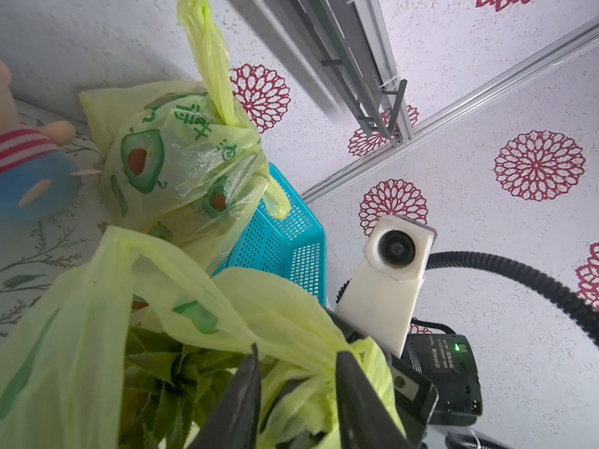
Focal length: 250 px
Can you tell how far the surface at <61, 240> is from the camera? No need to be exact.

30 cm

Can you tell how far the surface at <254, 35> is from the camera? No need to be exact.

35 cm

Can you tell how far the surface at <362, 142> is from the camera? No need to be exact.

73 cm

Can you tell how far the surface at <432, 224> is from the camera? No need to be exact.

72 cm

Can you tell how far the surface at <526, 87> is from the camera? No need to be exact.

62 cm

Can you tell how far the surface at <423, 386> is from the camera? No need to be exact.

15 cm

